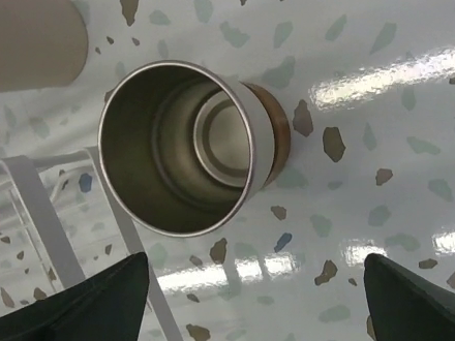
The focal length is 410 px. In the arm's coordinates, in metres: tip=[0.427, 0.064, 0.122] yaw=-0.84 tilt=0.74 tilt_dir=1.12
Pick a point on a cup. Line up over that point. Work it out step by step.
Cup: at (194, 138)
Spot straight below the gripper: (315, 210)
Error right in the picture ≈ -0.077 m
Error up in the picture ≈ 0.042 m
Picture right, in the arm's axes = (cos(yaw), sin(yaw)) = (cos(-0.84), sin(-0.84)) = (0.667, -0.745)
Picture up, in the arm's axes = (-sin(yaw), cos(yaw)) = (0.745, 0.667)
Move = error right * picture right + error up * picture up = -0.077 * (0.667, -0.745) + 0.042 * (0.745, 0.667) = (-0.020, 0.085) m
New position = tip + move = (0.427, 0.064) + (-0.020, 0.085) = (0.407, 0.149) m
Distance to move = sqrt((-0.020)^2 + 0.085^2) = 0.087 m
Lined up already (within 0.02 m)? 0.087 >= 0.02, so no
